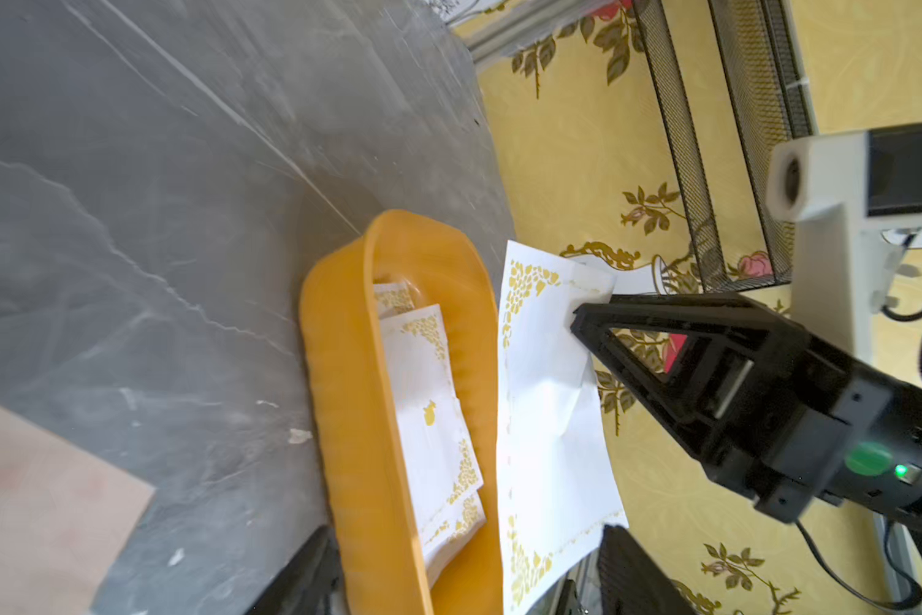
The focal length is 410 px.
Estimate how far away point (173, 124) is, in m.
0.196
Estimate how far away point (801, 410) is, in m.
0.139
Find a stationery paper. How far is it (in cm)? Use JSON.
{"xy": [556, 484], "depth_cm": 20.7}
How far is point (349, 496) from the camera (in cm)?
21.5
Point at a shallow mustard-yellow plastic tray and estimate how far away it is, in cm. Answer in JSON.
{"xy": [426, 243], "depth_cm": 28.3}
